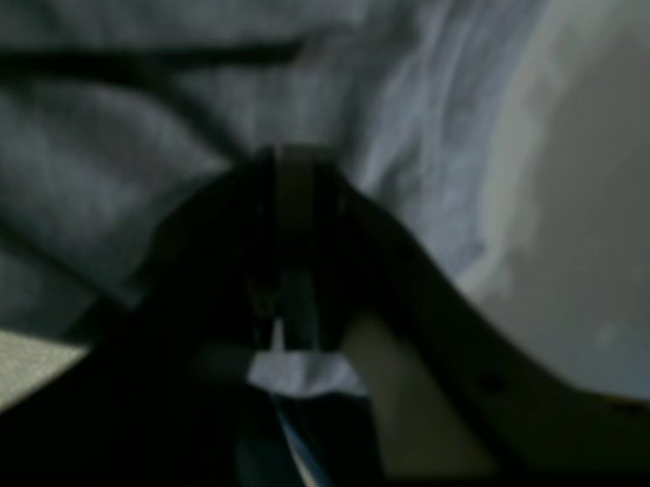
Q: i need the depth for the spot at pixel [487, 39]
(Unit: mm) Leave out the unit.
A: 146
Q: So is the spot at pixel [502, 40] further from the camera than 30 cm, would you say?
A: No
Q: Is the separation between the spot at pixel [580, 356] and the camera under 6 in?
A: No
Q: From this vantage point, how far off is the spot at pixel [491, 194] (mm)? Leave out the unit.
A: 173
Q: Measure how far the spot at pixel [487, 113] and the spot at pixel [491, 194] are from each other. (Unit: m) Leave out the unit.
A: 0.031
